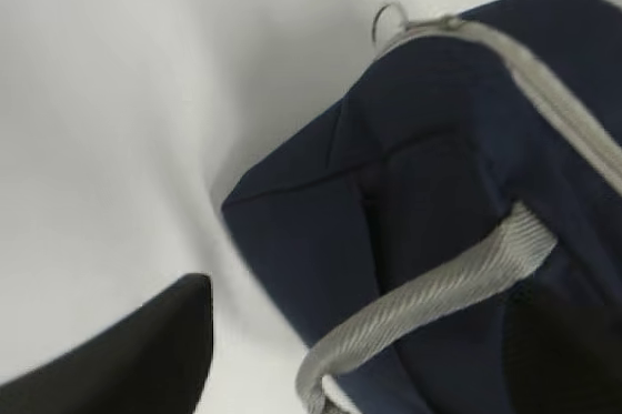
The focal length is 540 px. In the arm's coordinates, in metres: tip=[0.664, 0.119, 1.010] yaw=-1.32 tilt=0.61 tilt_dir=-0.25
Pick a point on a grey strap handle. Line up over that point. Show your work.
Grey strap handle: pixel (519, 245)
Spot straight below the gripper: (239, 305)
Offset right in the picture: about 0.062 m
Offset up in the picture: about 0.026 m
Picture right, in the arm's axes = (cos(yaw), sin(yaw)) = (cos(-1.32), sin(-1.32)) = (0.248, -0.969)
Picture up, in the arm's axes = (-sin(yaw), cos(yaw)) = (0.969, 0.248)
Move = offset right * picture right + offset up * picture up = 0.062 * (0.248, -0.969) + 0.026 * (0.969, 0.248) = (0.041, -0.054) m
New position = tip + move = (0.664, 0.119) + (0.041, -0.054) = (0.705, 0.065) m
Length of the move = sqrt(0.041^2 + (-0.054)^2) = 0.068 m
Lined up already (within 0.02 m)? 0.068 >= 0.02, so no
